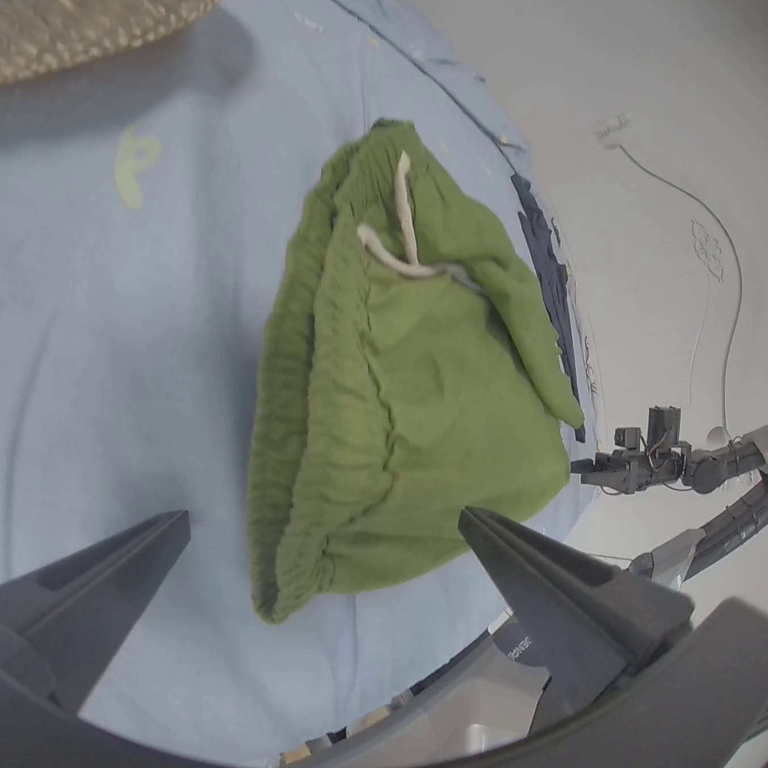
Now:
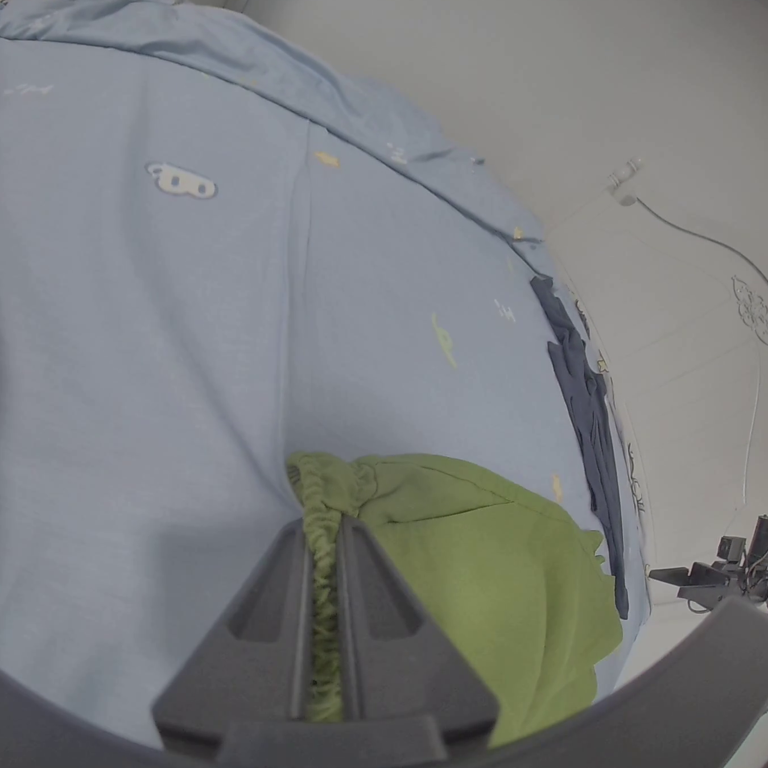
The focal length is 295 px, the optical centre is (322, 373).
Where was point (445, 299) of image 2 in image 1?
[444, 133]
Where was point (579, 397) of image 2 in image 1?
[540, 255]
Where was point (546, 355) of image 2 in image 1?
[515, 214]
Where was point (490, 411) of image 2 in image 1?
[471, 192]
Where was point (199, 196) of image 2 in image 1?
[317, 32]
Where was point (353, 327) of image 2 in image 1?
[396, 108]
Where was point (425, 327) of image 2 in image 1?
[432, 133]
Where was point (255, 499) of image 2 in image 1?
[365, 128]
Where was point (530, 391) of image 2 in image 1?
[500, 212]
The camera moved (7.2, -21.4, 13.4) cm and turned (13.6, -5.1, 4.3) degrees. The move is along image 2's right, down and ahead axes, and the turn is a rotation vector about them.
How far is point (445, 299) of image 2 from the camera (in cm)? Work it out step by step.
Same point in image 1: (444, 133)
Lens distortion: too large to triangulate
Depth by eye ≈ 27.8 cm
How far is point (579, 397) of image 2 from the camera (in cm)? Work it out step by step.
Same point in image 1: (540, 255)
Lens distortion: too large to triangulate
Depth by eye ≈ 41.1 cm
